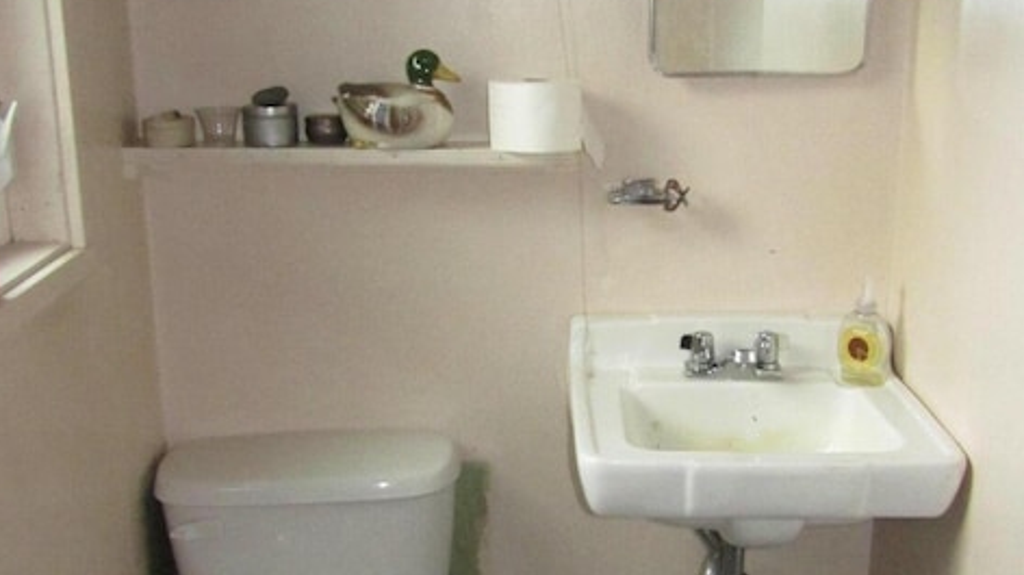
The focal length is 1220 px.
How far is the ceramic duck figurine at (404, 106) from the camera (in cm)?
182.7
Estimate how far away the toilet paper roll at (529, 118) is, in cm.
179.7
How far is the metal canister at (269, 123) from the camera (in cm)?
185.7
